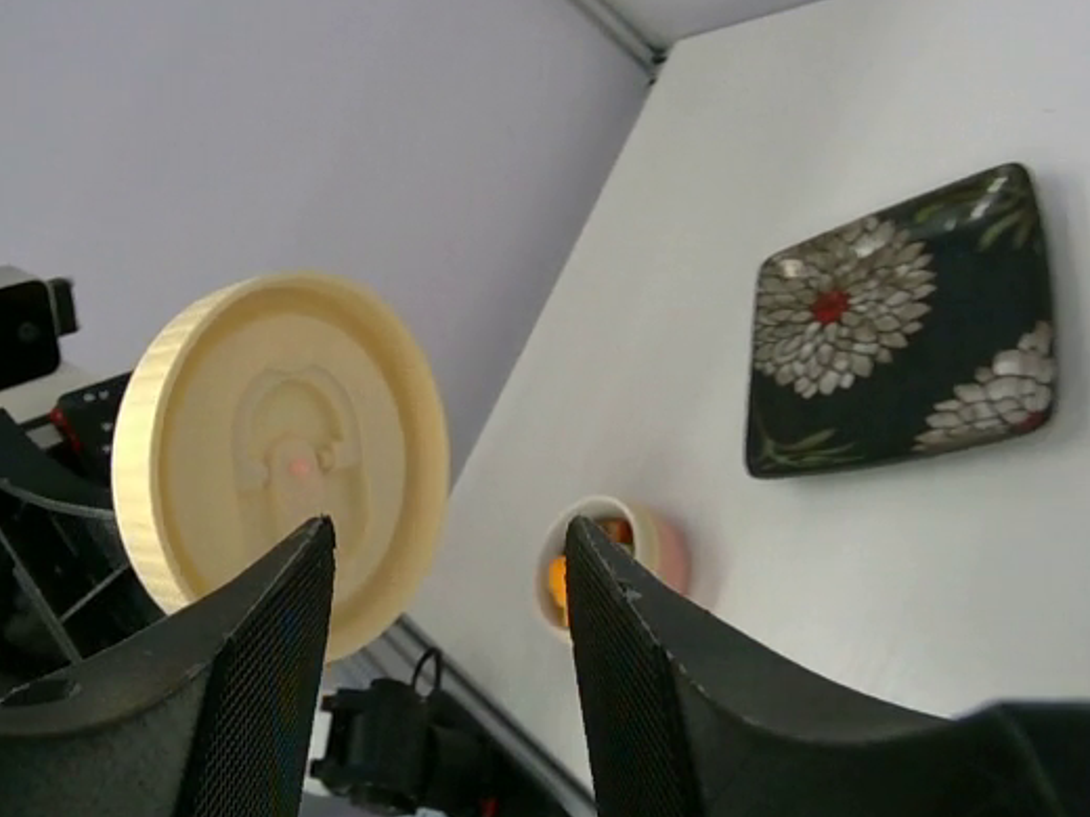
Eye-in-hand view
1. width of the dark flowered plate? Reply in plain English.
About 18.9 cm across.
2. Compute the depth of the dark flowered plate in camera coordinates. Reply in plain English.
Roughly 52.9 cm from the viewpoint.
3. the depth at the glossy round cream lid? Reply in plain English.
About 24.4 cm from the camera.
